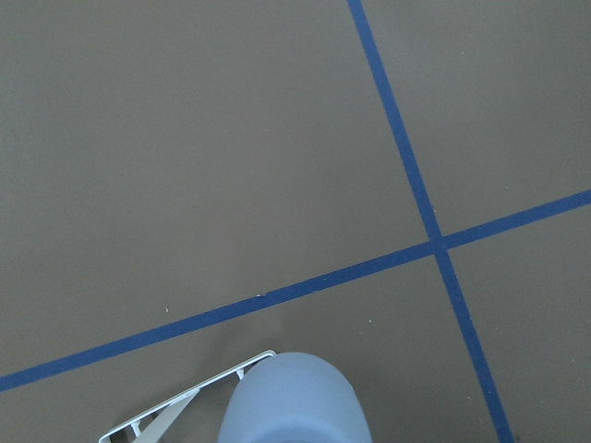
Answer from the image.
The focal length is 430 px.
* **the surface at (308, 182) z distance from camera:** 327 millimeters
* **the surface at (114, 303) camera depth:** 317 millimeters
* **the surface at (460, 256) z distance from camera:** 320 millimeters
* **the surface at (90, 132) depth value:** 333 millimeters
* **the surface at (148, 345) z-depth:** 313 millimeters
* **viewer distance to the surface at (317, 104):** 335 millimeters
